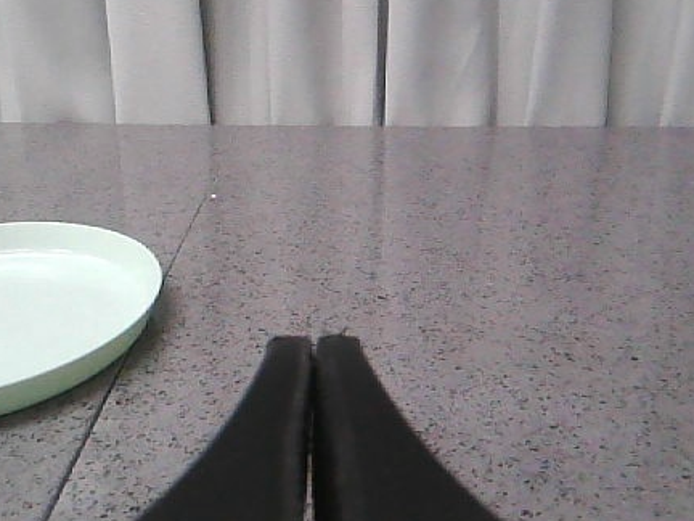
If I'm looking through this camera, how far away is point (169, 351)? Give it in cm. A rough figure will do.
36 cm.

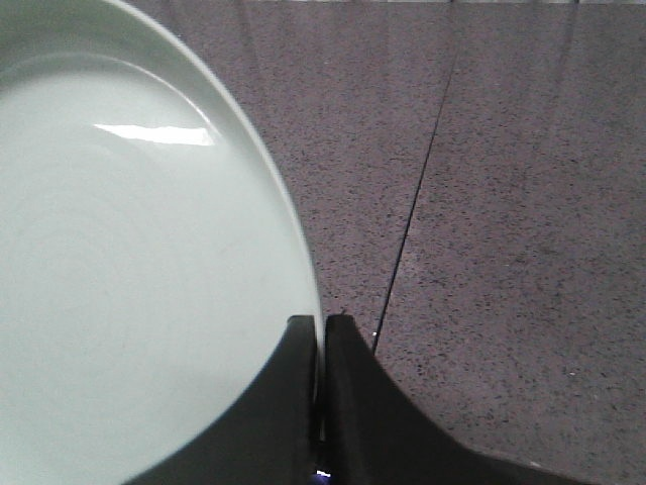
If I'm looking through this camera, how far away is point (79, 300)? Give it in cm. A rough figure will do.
15 cm.

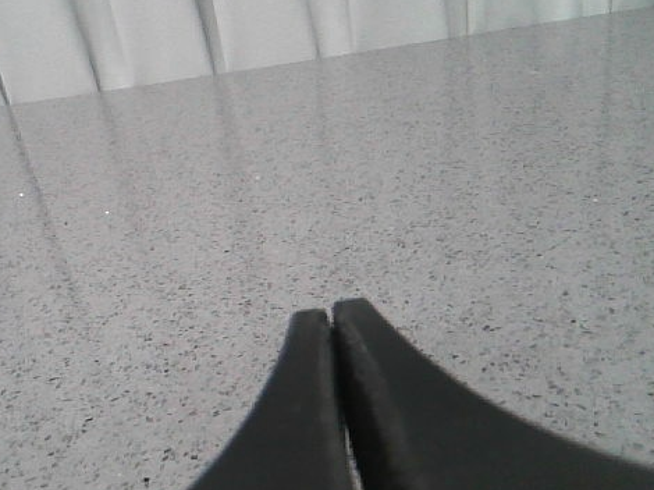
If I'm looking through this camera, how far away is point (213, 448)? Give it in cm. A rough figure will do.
25 cm.

